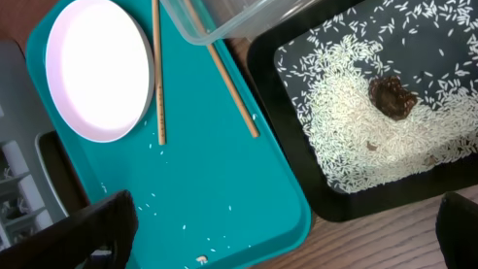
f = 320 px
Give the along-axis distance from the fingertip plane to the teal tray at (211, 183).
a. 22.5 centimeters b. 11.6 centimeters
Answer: a
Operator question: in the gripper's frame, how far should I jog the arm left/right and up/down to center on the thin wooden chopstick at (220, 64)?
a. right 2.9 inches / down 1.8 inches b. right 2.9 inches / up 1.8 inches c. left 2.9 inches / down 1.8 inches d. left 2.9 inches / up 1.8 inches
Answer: c
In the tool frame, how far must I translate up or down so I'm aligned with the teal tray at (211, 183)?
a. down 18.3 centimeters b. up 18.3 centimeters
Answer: a
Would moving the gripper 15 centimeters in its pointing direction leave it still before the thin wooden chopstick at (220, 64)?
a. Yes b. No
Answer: a
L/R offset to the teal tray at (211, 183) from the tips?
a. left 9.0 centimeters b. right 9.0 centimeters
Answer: a
